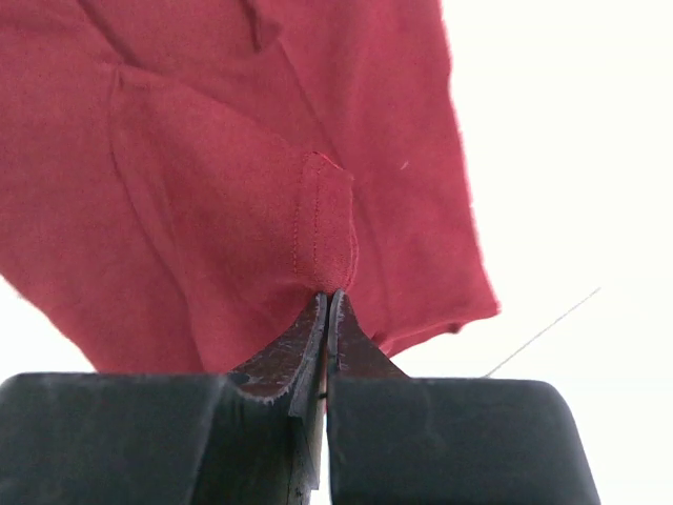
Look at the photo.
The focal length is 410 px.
In terms of depth, which comes first from the camera: the surface at 179,100 or the surface at 394,299? -> the surface at 179,100
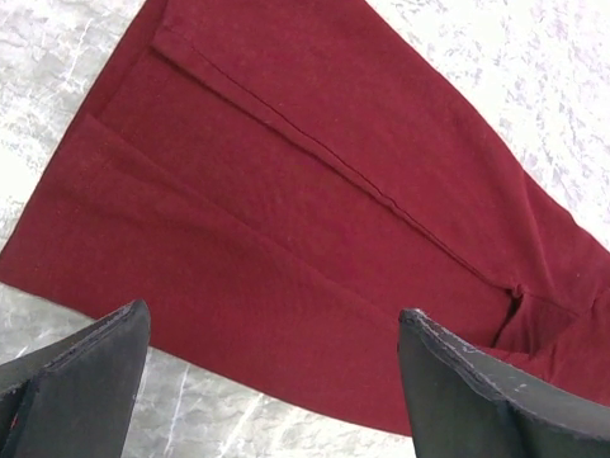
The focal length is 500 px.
In terms of depth, which comes first from the camera: the surface at 486,457 or the surface at 538,12? -> the surface at 486,457
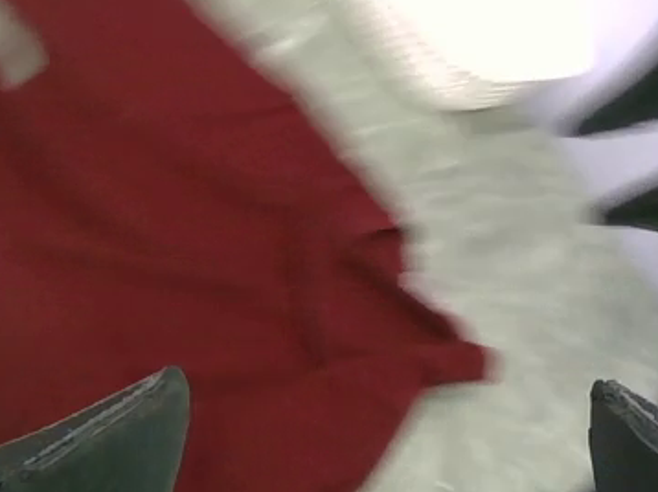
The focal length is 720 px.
In terms of depth, which comes first from the camera: the surface at 374,59 or the surface at 363,382? -> the surface at 363,382
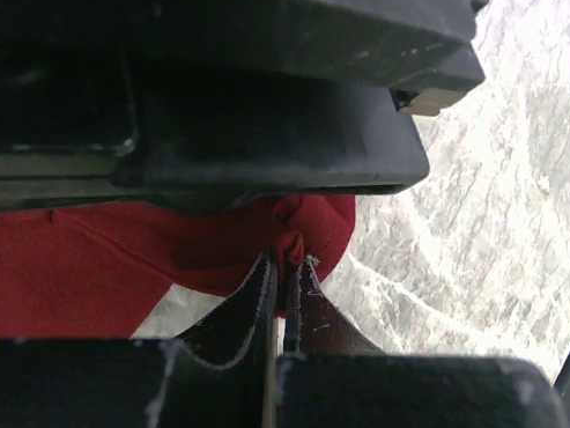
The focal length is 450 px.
In terms of depth, which comes first from the camera: the surface at 266,209 or the surface at 438,301? -> the surface at 266,209
